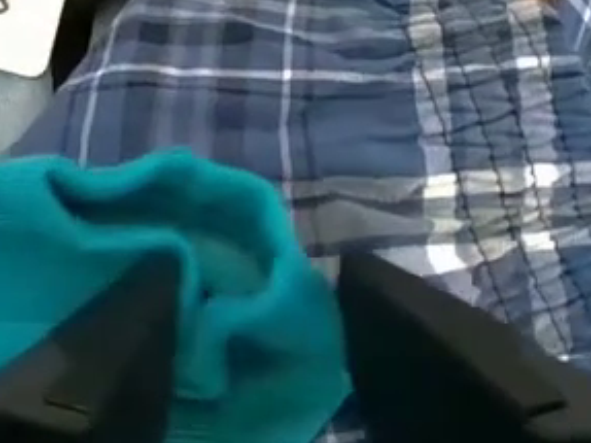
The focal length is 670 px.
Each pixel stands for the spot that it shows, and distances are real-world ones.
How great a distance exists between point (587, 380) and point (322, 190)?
0.06 m

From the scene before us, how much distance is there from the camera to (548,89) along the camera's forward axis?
0.13 m

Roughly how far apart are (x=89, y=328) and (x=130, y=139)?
2.20 inches

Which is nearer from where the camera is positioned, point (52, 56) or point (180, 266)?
point (180, 266)

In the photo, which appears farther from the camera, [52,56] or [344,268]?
[52,56]

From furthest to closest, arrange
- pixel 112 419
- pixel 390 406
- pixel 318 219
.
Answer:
pixel 318 219 > pixel 390 406 > pixel 112 419

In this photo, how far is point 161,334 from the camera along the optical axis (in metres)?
0.09

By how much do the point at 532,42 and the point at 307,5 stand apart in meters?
0.04

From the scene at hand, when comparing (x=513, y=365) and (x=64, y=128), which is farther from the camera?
(x=64, y=128)

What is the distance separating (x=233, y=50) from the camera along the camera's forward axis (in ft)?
0.44

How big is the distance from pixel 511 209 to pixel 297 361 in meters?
0.05

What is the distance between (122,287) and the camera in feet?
0.29

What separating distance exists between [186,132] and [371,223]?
0.124 feet

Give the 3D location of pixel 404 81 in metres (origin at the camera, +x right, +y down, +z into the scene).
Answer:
(0.020, -0.027, 0.131)

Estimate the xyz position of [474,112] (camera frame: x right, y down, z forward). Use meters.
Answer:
(0.032, -0.020, 0.128)

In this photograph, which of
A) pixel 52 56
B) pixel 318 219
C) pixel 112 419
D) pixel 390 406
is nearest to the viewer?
pixel 112 419

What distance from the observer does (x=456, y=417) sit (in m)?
0.07

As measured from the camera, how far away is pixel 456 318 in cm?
8.3

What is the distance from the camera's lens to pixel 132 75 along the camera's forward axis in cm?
12.8

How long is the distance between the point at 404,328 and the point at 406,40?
0.247 feet

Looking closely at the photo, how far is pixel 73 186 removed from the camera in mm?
99

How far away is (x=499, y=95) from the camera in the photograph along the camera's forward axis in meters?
0.13

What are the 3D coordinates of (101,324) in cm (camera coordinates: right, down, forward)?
(-2.3, 1.2, 7.6)
